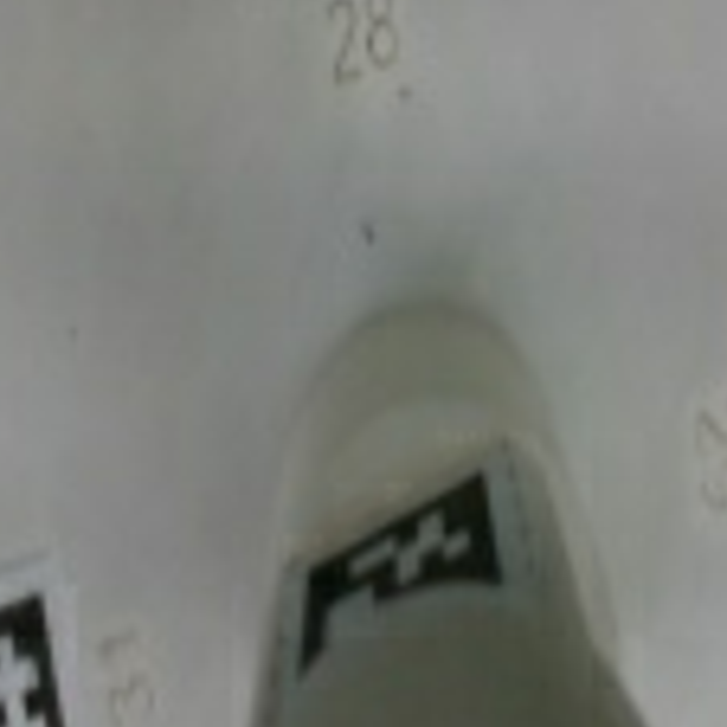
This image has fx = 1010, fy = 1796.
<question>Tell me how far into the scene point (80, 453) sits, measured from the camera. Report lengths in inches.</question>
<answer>6in</answer>
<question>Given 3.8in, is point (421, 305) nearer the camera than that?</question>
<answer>no</answer>
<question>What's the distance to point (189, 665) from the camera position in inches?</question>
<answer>6in</answer>
